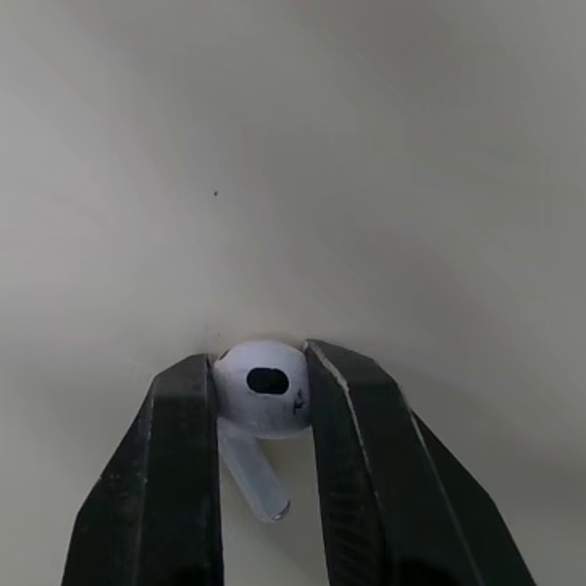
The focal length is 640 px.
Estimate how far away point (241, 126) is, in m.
0.097
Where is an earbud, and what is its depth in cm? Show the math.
Position in the image: (254, 404)
Opposite edges: (257, 339), (273, 522)
Size in the image = √((273 - 257)² + (522 - 339)²) = 184 px
True size ≈ 3.0 cm
Depth = focal length · true size / size in the image = 640 · 3.0 / 184 = 10.4 cm
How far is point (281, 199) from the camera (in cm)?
9.8
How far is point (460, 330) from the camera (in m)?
0.102
